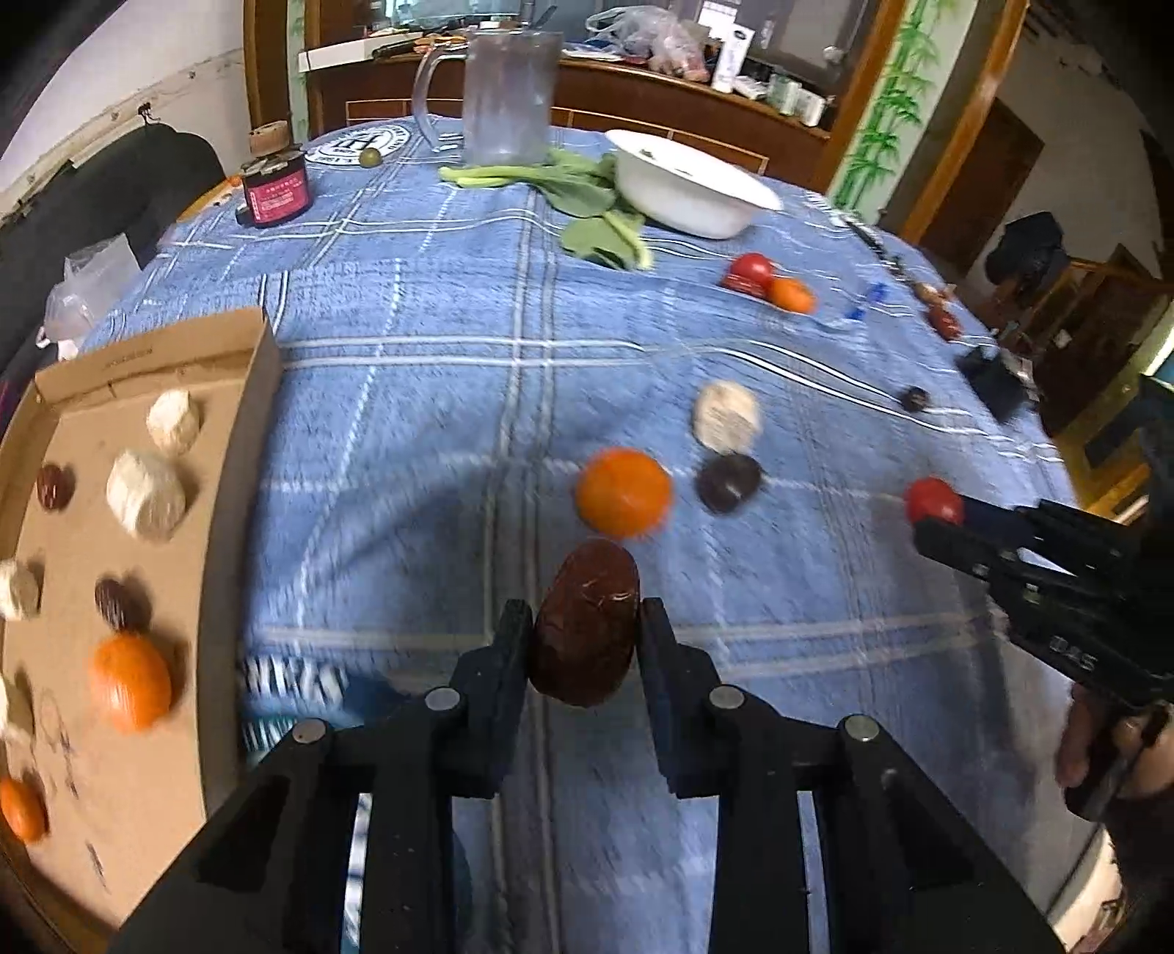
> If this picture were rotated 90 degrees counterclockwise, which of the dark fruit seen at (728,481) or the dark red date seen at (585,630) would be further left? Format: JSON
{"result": "the dark fruit"}
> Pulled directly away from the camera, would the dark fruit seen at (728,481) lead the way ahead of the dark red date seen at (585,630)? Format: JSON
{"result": "yes"}
